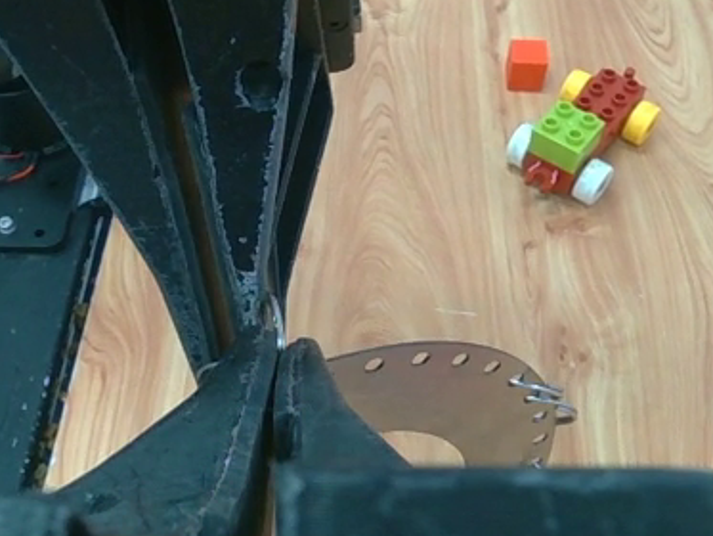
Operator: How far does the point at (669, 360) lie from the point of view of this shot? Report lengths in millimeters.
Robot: From where the picture was taken, the point at (669, 360) is about 456 mm away.
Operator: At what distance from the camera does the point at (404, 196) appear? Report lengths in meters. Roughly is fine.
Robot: From the lens, the point at (404, 196) is about 0.52 m away.
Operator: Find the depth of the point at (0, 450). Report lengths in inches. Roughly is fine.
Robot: The point at (0, 450) appears at a camera distance of 17 in.
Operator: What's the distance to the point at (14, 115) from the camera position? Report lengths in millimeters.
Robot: The point at (14, 115) appears at a camera distance of 495 mm.
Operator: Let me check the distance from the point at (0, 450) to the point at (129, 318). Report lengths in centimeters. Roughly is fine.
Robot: The point at (129, 318) lies at a distance from the point at (0, 450) of about 10 cm.
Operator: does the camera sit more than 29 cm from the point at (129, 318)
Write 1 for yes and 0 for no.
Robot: 1
